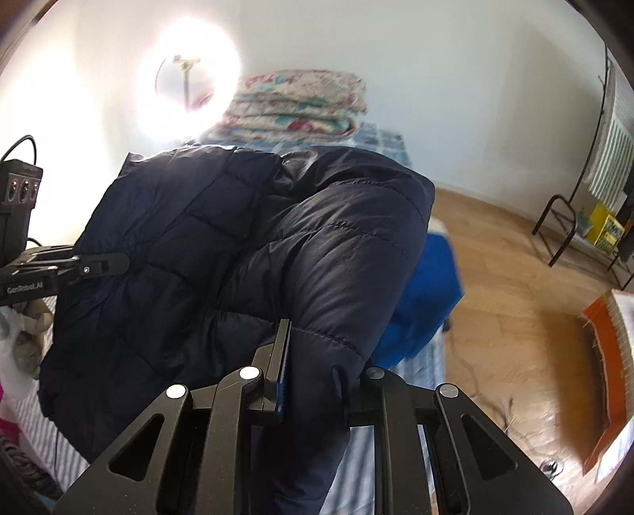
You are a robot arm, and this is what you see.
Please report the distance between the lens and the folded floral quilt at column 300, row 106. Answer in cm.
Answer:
76.4 cm
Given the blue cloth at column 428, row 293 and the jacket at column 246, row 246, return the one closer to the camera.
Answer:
the jacket
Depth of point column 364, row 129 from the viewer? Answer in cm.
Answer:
111.9 cm
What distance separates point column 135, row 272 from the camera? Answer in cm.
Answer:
13.0 cm
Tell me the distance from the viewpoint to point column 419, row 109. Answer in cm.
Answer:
114.5 cm
